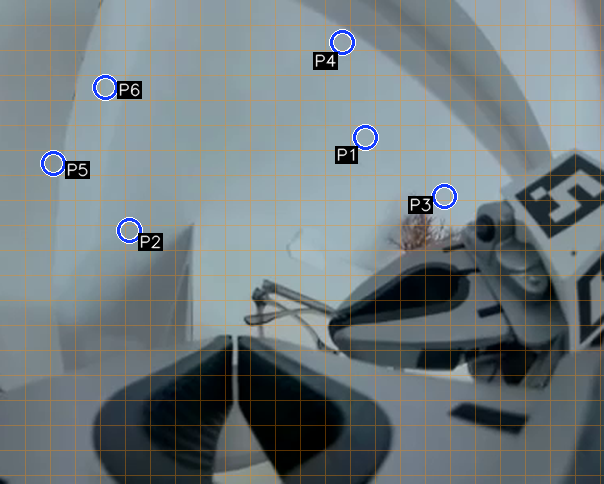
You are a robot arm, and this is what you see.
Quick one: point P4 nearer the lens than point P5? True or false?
false
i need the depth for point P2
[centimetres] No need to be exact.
roughly 48 cm
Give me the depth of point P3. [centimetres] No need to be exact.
roughly 84 cm
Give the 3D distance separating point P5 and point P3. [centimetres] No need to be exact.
roughly 106 cm
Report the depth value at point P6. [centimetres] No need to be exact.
roughly 27 cm
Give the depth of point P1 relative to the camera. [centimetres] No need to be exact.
roughly 61 cm
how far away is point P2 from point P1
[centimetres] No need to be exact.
roughly 64 cm
